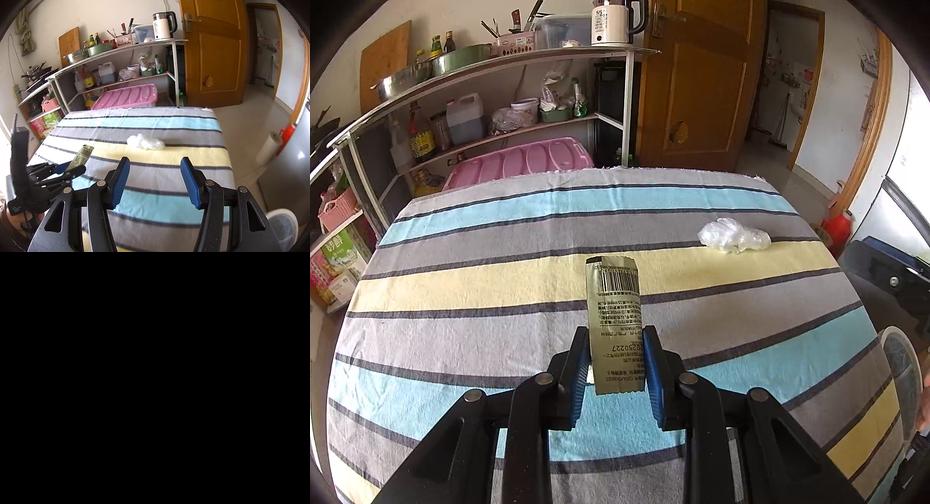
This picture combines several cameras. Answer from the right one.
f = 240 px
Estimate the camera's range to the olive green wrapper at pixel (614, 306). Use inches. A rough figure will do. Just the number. 5
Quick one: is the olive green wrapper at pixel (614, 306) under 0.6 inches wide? no
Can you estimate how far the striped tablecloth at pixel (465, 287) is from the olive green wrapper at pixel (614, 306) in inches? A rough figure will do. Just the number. 5
